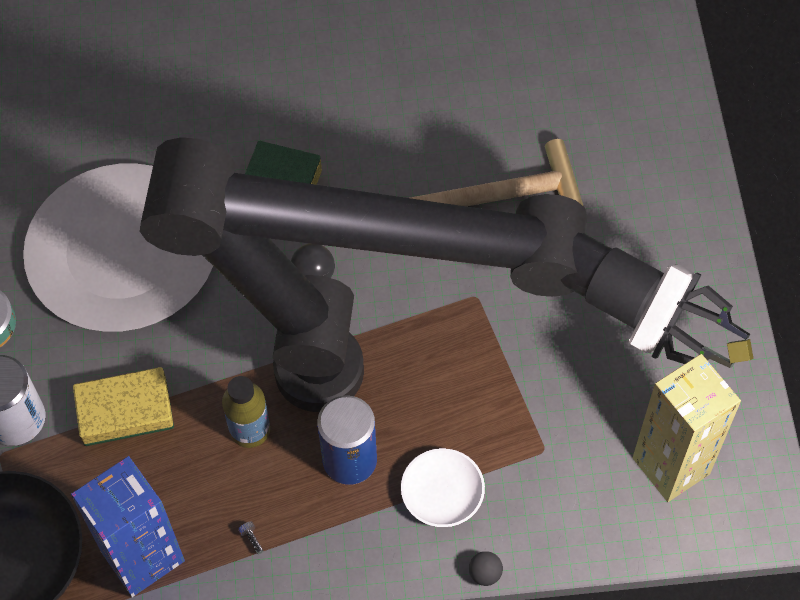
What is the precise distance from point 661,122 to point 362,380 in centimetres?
55.6

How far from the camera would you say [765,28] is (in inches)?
127.80

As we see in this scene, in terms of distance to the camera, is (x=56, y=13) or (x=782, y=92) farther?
(x=782, y=92)

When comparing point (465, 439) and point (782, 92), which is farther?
point (782, 92)

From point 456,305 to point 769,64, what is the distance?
4.555 feet

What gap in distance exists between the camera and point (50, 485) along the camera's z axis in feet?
6.275

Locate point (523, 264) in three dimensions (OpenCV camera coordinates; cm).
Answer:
(14.3, -4.1, 188.7)

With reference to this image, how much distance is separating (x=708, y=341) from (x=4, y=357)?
0.866m

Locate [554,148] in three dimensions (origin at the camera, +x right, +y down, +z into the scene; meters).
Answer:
(0.205, -0.201, 2.155)

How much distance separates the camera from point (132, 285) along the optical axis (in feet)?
6.859

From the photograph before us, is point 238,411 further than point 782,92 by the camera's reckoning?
No

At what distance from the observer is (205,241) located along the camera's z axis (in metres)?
1.673

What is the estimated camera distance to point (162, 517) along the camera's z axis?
1780 mm

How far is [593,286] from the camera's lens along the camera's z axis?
1.880 m

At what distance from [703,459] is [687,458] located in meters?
0.057

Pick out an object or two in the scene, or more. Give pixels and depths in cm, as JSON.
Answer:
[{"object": "ball", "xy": [314, 260], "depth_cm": 204.6}, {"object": "box", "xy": [129, 525], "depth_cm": 174.0}]

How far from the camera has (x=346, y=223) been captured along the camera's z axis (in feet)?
5.749

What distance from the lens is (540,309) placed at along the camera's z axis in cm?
207.2
